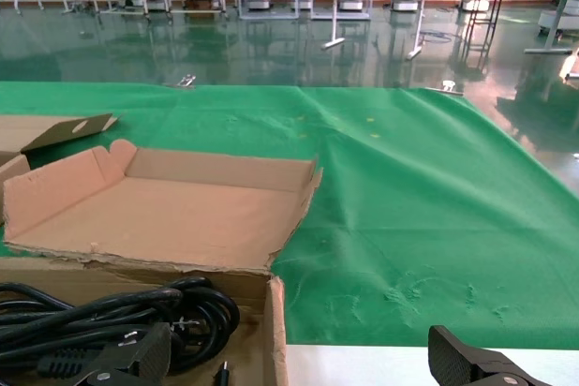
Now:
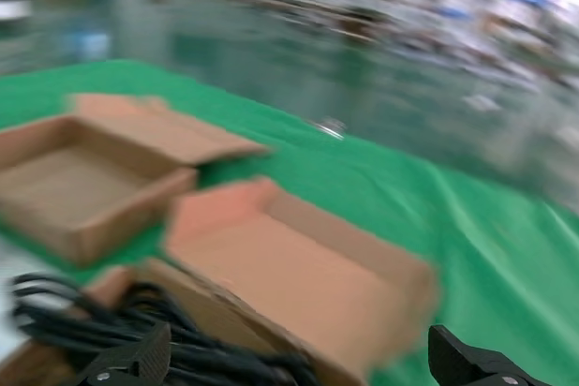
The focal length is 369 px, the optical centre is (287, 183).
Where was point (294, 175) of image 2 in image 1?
[156, 134]
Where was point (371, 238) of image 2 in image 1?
[248, 159]
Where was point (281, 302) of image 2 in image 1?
[165, 242]
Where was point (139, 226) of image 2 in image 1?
out of view
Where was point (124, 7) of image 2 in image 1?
out of view
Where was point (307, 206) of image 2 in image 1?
[175, 154]
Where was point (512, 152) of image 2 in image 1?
[371, 78]
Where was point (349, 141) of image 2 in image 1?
[209, 90]
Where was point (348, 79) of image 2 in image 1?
[204, 55]
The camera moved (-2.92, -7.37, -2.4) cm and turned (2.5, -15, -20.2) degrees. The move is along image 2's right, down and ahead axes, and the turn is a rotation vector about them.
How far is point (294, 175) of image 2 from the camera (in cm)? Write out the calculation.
In image 1: (156, 134)
Lens distortion: small
With the camera's turn undone = (156, 134) rotated by (-2.5, 15, 20.2) degrees = (277, 129)
Parallax in y = 129 − 175 = -46 px
Pixels from centre = 129 − 183 = -54 px
Depth = (focal length × move down − pixels from centre × move ahead) ÷ parallax = (369 × (-7.37) − (-54) × (-2.4)) ÷ (-46) = (-2719.53 − 129.6) ÷ (-46) = -2849.13 ÷ (-46) = 61.9 cm
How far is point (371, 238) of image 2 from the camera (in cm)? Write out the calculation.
In image 1: (248, 159)
Lens distortion: small
With the camera's turn undone = (248, 159) rotated by (-2.5, 15, 20.2) degrees = (351, 180)
Parallax in y = 180 − 238 = -58 px
Pixels from centre = 180 − 183 = -3 px
Depth = (focal length × move down − pixels from centre × move ahead) ÷ parallax = (369 × (-7.37) − (-3) × (-2.4)) ÷ (-58) = (-2719.53 − 7.2) ÷ (-58) = -2726.73 ÷ (-58) = 47.0 cm
